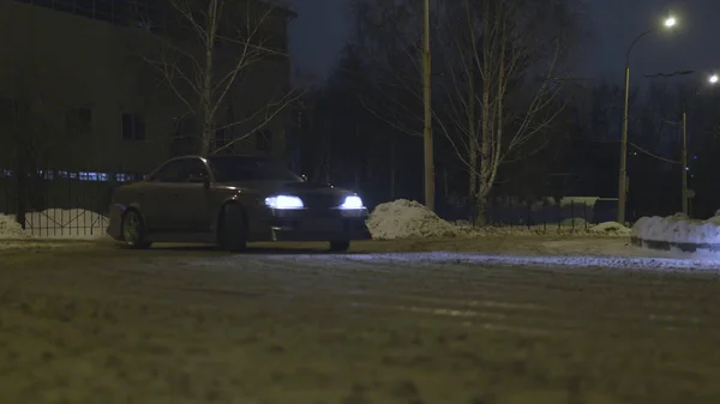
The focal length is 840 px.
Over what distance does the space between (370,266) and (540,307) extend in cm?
385

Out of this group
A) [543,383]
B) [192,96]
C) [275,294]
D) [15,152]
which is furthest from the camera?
[192,96]

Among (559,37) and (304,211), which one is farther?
(559,37)

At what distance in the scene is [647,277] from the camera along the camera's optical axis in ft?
33.3

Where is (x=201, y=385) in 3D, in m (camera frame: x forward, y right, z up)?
(4.66, -0.88, -1.02)

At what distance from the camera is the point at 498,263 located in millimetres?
11961

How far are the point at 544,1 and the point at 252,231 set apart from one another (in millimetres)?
22872

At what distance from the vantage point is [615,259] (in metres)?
13.3

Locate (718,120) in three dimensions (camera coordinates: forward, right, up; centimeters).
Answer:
(7312, 3123, 711)

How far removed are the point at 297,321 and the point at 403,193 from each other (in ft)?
208

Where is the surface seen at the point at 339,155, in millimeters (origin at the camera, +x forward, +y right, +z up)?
(68625, -1718, 3829)

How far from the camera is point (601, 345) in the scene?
226 inches

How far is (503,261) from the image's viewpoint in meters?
12.3

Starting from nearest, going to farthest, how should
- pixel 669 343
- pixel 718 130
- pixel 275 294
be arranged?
pixel 669 343 → pixel 275 294 → pixel 718 130

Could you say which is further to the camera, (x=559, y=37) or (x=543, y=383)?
(x=559, y=37)

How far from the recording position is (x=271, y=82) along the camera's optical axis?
3934 centimetres

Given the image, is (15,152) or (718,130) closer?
(15,152)

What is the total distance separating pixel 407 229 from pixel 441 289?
41.6 ft

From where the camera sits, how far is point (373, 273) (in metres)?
10.0

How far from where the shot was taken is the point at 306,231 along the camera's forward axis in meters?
12.9

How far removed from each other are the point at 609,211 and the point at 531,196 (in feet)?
26.1

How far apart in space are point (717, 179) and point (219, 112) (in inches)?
2275

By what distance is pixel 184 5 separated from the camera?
1080 inches
